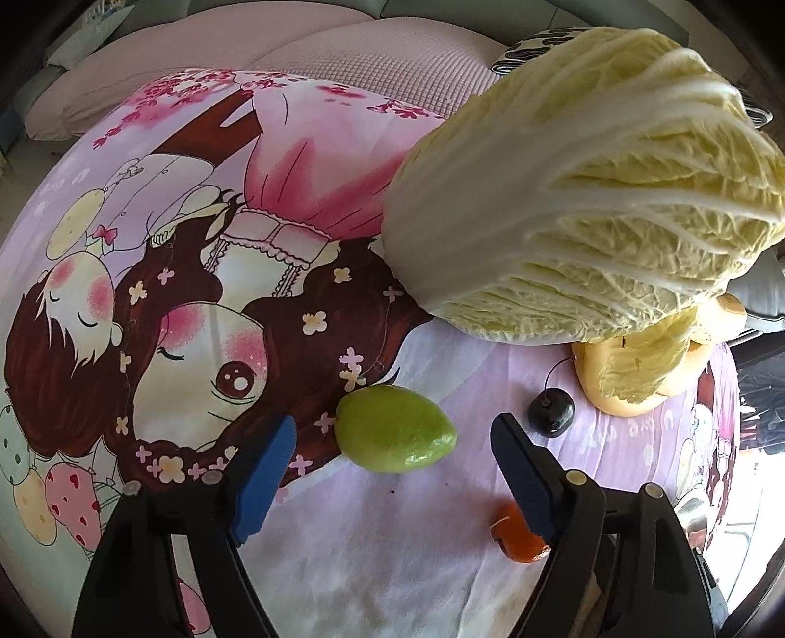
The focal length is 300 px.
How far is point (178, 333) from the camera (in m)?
0.135
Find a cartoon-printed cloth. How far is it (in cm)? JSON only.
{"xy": [197, 278], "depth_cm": 14.4}
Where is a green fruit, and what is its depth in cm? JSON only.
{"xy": [388, 428], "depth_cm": 12.5}
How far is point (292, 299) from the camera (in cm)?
15.5
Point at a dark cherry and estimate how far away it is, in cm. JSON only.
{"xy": [552, 411], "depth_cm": 15.0}
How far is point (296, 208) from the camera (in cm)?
17.2
